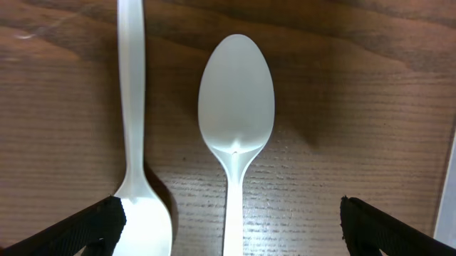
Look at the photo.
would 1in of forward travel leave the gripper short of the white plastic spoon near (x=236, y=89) yes
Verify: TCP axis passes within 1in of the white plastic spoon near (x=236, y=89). no
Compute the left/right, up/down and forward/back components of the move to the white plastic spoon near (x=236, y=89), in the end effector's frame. right by 0.2in / up by 1.5in / forward by 1.6in
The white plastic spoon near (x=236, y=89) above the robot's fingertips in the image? yes
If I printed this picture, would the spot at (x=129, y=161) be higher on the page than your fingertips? yes
